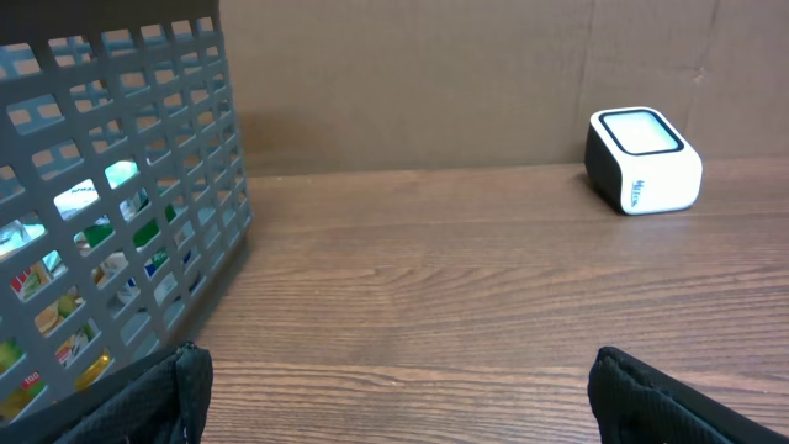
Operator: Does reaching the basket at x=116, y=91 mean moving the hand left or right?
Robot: Left.
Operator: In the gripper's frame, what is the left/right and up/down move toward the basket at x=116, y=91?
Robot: Left by 16.3 centimetres; up by 3.9 centimetres.
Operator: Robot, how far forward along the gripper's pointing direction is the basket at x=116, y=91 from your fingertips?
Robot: 17.0 centimetres.
